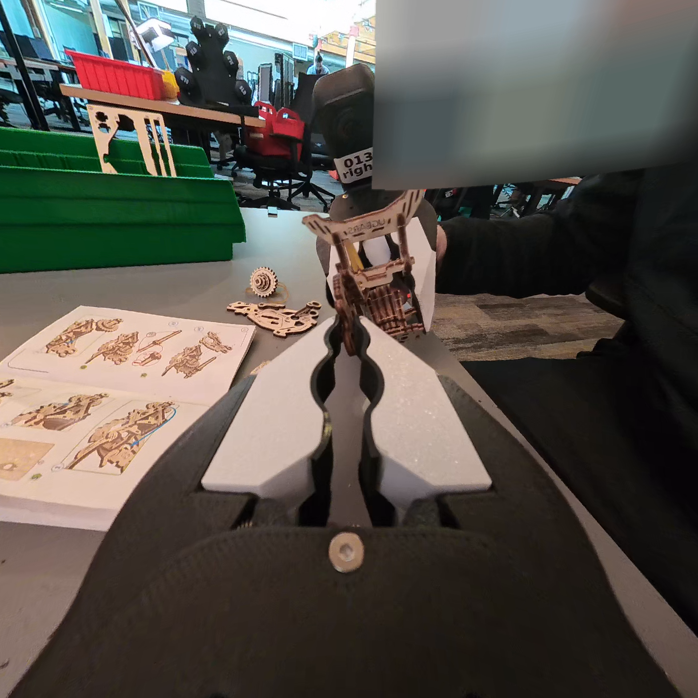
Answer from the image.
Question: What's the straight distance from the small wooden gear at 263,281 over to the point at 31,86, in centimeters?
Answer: 370.9 cm

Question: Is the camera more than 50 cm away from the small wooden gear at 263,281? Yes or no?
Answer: No

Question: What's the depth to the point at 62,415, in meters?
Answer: 0.180 m

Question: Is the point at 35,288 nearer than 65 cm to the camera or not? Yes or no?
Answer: Yes

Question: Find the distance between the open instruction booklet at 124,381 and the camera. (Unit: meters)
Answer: 0.218 m

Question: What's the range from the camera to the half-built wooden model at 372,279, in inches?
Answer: 6.0 in

